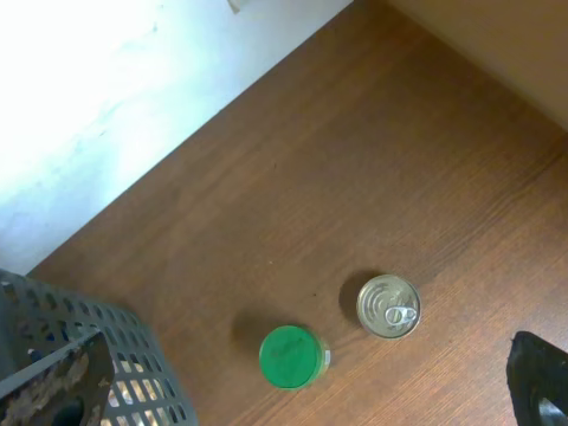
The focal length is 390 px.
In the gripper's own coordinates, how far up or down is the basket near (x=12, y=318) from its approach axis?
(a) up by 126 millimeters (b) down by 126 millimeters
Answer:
b
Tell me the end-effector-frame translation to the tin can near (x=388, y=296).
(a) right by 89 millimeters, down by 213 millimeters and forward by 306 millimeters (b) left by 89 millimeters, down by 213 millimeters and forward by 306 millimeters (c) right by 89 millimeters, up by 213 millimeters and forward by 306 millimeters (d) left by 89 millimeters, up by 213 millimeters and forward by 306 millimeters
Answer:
a
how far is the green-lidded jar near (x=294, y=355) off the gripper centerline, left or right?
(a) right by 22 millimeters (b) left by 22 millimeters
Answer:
b
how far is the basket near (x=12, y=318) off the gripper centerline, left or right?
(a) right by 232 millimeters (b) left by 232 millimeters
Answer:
b
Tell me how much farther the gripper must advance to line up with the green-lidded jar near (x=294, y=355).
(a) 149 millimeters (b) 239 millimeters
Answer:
b
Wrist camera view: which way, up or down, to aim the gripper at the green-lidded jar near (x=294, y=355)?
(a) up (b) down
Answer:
b
